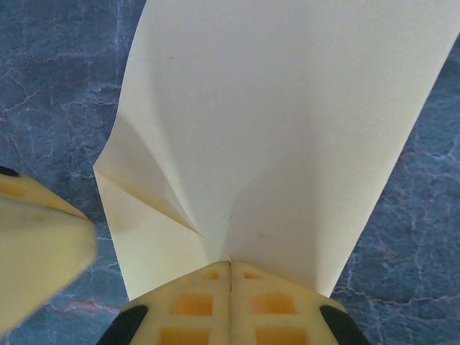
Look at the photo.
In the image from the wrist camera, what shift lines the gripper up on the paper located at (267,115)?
1.1cm to the right, then 4.9cm up.
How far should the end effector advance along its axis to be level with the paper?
1.9cm.
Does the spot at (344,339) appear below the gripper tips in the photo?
Yes.
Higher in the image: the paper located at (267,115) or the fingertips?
The paper located at (267,115).
